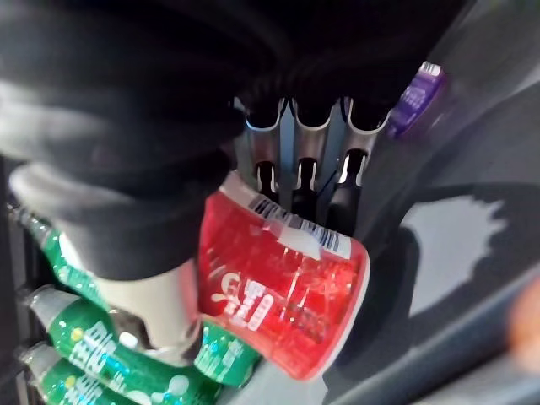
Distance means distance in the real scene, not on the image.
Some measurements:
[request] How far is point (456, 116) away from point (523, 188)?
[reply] approximately 3.0 inches
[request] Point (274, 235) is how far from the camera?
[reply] approximately 3.9 inches
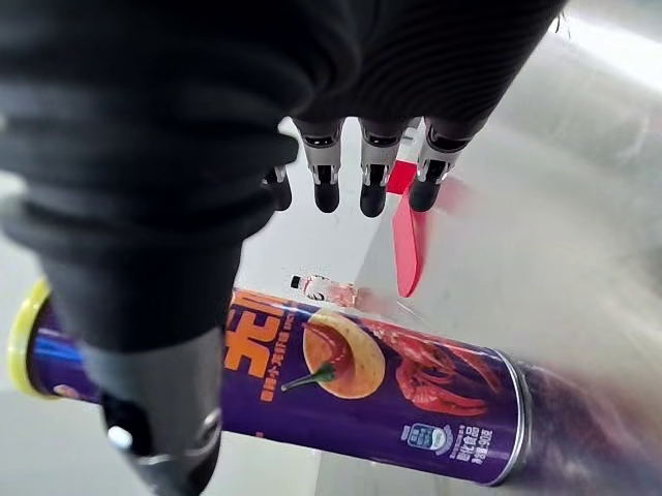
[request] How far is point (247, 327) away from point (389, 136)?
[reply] approximately 4.0 inches
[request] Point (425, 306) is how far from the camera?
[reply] approximately 12.1 inches
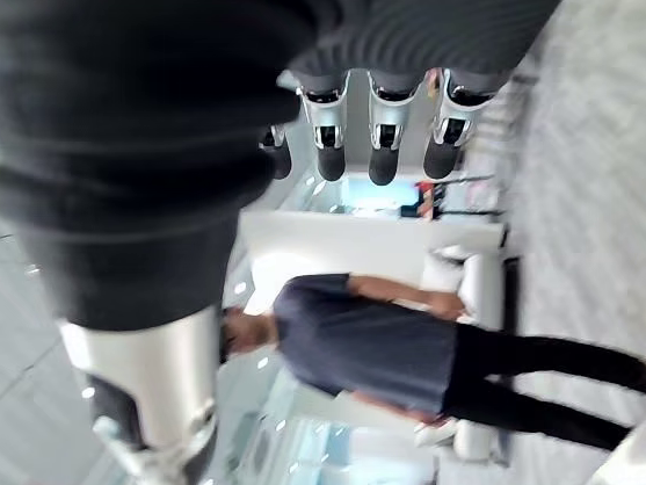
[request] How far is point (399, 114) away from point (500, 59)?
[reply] approximately 2.1 inches
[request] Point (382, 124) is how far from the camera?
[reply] approximately 5.5 inches
